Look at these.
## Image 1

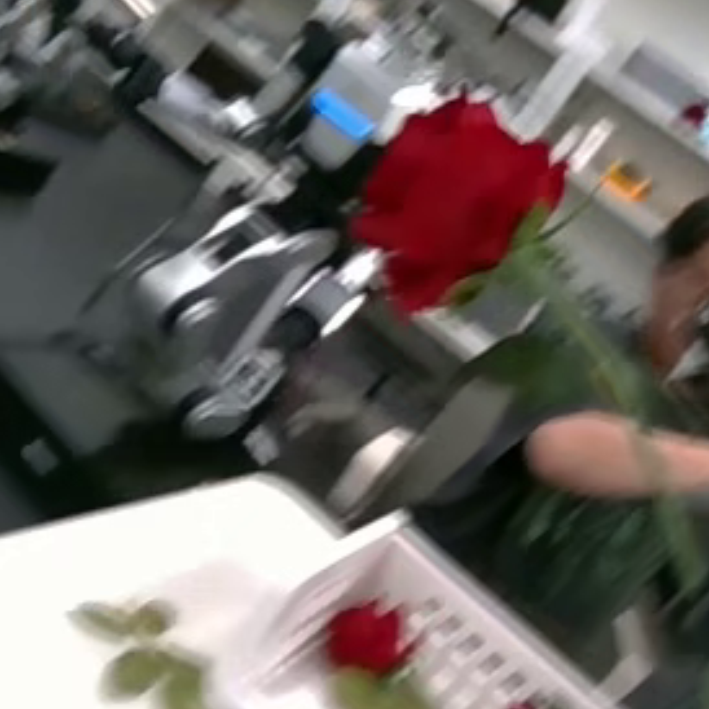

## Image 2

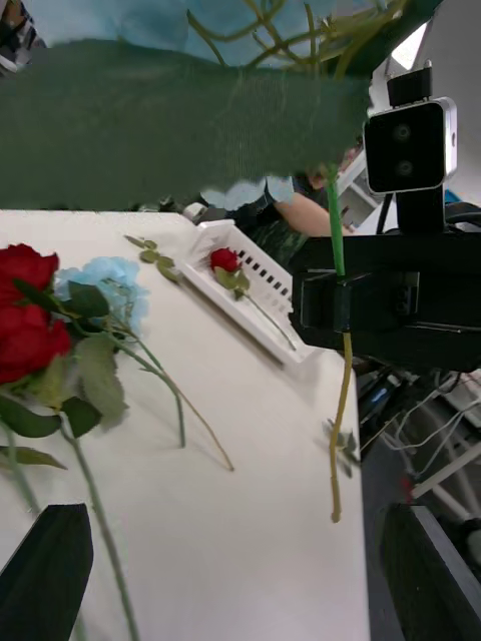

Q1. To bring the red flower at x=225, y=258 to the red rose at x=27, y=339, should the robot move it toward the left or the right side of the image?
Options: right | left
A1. left

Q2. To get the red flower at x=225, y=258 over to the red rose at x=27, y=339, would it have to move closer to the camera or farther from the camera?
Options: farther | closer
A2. closer

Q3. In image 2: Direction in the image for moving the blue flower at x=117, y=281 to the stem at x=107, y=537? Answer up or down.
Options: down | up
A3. down

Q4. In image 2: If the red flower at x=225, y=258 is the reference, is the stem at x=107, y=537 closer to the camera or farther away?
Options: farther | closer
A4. closer

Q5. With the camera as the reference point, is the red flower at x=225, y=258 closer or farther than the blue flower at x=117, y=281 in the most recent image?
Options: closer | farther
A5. farther

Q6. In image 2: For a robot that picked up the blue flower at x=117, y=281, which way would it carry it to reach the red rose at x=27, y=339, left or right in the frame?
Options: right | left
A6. left

